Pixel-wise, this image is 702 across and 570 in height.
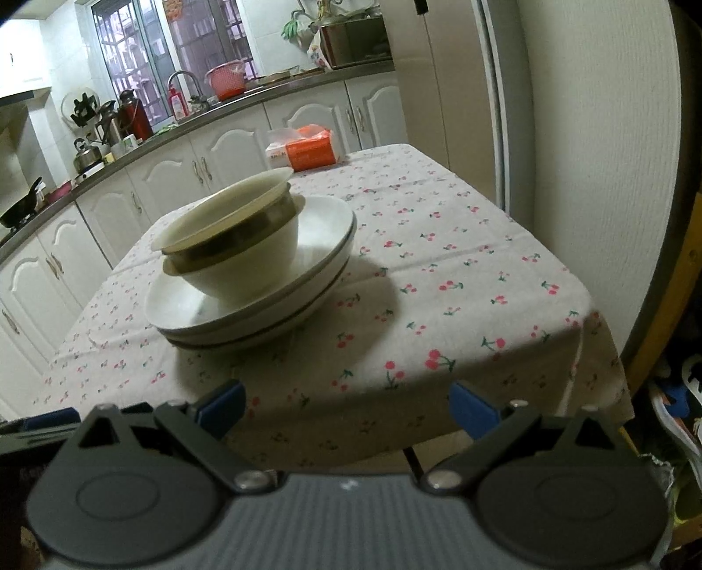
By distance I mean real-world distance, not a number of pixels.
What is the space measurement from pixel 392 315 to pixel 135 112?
1.99m

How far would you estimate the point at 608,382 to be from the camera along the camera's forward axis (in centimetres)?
18.1

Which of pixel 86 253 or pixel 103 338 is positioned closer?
pixel 103 338

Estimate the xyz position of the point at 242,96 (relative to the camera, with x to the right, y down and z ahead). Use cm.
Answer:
(-59.4, -115.1, 144.5)

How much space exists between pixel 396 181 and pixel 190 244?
314 millimetres

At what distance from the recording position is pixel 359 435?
185 millimetres

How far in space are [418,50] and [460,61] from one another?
25.9 cm

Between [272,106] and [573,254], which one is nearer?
[573,254]

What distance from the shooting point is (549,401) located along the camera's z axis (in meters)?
0.18

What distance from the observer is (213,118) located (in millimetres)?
1201

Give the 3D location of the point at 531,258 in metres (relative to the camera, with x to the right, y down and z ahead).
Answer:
(0.135, -0.039, 0.222)

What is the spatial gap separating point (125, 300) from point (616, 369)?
0.51 meters

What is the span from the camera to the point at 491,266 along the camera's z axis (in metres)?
0.23

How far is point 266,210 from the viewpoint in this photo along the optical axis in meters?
0.18

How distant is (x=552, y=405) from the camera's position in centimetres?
18.5

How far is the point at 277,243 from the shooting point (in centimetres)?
19.5

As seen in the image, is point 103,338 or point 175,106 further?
point 175,106
